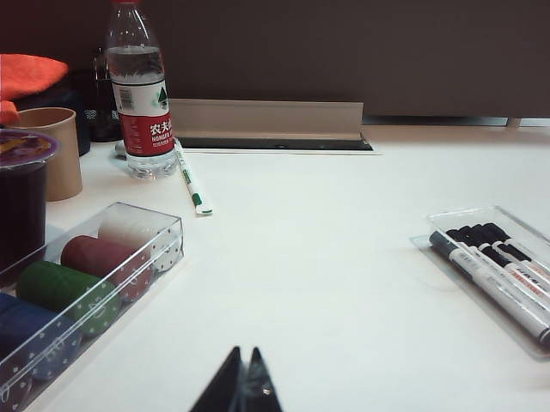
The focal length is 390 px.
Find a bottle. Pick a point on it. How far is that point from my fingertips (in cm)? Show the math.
Where the fingertips would meet: at (244, 363), depth ~ 9.5 cm
Bottle: at (139, 95), depth ~ 47.3 cm
Forward = object depth - fingertip depth = 47.3 - 9.5 = 37.8 cm
Right of the fingertips ~ -16.3 cm
Down from the fingertips ~ -17.3 cm
Distance = sqrt(forward**2 + right**2 + down**2) = sqrt(37.8**2 + (-16.3)**2 + (-17.3)**2) = 44.7 cm
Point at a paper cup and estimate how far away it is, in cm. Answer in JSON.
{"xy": [65, 165], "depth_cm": 46.1}
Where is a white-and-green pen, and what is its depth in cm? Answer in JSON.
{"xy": [192, 178], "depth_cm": 51.8}
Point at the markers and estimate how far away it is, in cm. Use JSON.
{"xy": [498, 275], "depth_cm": 34.0}
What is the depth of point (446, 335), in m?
0.30
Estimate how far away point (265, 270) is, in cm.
36.2
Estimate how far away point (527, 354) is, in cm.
28.7
